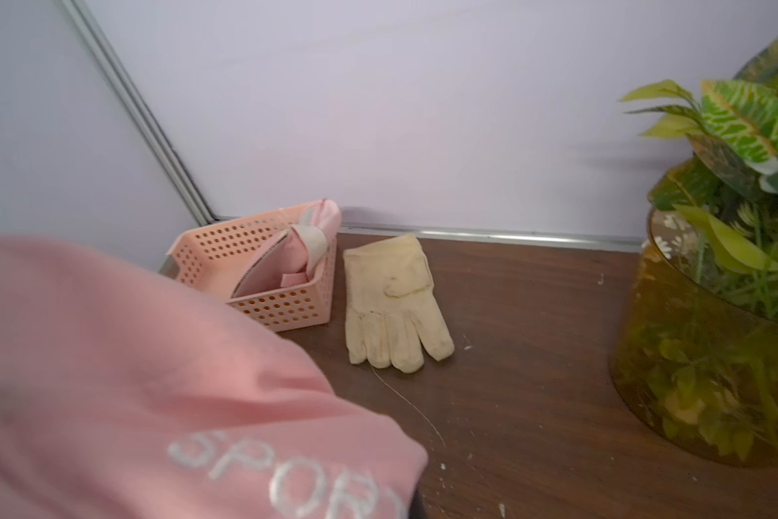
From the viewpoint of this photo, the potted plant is eight inches away.
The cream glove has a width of five inches.
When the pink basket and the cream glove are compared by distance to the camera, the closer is the cream glove.
